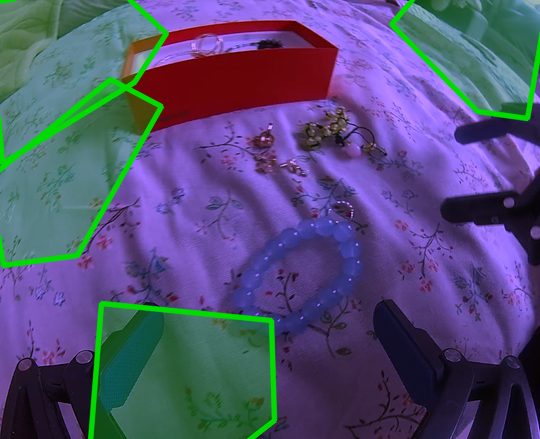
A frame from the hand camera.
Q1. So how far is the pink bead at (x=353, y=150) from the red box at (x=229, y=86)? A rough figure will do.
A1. Approximately 4 inches.

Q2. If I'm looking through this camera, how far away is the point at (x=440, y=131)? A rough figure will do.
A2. 8 inches or so.

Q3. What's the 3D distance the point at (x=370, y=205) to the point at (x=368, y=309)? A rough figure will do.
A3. 3 inches

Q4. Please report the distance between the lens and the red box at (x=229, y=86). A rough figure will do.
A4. Maybe 7 inches.

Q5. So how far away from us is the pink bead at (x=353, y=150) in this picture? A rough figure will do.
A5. 7 inches, roughly.

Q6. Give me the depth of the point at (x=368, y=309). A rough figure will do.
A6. The depth is 5 inches.

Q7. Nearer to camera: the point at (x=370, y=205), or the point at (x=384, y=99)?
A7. Going with the point at (x=370, y=205).

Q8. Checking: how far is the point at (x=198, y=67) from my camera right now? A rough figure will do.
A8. Approximately 6 inches.

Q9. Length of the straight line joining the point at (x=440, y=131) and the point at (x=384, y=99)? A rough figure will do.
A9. Just about 3 inches.

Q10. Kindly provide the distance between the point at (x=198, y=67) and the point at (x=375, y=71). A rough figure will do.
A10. Roughly 9 inches.

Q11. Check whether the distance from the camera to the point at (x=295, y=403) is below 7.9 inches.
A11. yes

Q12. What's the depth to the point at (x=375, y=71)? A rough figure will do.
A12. Approximately 10 inches.

